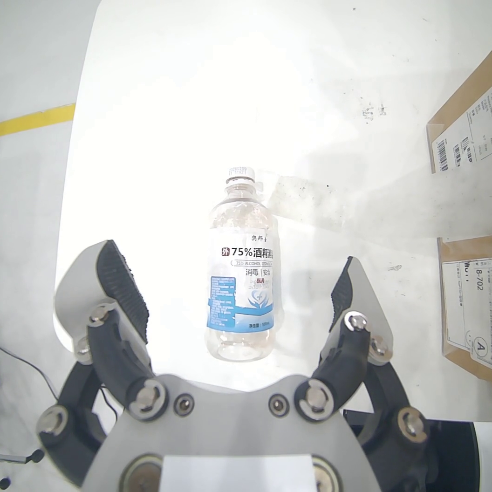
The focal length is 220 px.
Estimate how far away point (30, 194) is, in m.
1.12
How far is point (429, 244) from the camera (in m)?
0.21
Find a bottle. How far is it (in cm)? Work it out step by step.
Position in the image: (240, 320)
Edges: (239, 361), (245, 167)
Size in pixels = sqrt((245 - 239)**2 + (361 - 167)**2) = 194 px
Real size ~ 17.7 cm
Depth = focal length * real size / size in pixels = 220 * 17.7 / 194 = 20.1 cm
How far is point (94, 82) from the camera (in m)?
0.32
